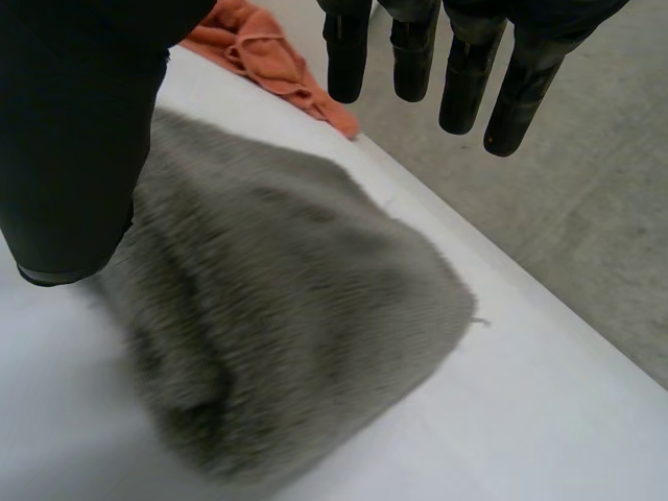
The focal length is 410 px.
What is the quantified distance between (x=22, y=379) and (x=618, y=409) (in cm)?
47.1

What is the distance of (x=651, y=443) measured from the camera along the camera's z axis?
1.216ft

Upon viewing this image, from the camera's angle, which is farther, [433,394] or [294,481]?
[433,394]

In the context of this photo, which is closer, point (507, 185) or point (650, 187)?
point (650, 187)

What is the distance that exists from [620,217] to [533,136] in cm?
18.7

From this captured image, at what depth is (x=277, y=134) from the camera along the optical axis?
503 mm

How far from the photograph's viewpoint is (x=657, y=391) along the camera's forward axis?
0.535m

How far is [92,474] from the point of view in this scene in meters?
0.127

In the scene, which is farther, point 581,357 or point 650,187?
point 650,187

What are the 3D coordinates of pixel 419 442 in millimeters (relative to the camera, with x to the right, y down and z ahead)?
(44, 97, 203)

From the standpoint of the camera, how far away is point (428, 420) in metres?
0.221

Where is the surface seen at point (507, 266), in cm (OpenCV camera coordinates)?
(27.4, 3.0, 63.3)

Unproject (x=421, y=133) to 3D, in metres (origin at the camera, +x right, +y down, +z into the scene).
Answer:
(0.182, -0.228, 0.823)

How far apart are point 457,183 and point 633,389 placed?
0.430m

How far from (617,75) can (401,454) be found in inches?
27.07

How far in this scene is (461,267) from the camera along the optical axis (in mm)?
477

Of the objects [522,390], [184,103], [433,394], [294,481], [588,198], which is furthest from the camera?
[588,198]

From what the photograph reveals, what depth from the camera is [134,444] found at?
5.48 inches

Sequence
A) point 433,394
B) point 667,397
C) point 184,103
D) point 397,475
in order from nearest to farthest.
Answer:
point 397,475, point 433,394, point 184,103, point 667,397

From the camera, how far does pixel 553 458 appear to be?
259mm

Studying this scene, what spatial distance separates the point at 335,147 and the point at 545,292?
1.299ft

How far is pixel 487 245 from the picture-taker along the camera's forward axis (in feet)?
2.238

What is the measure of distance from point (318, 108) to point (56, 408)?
2.146 feet
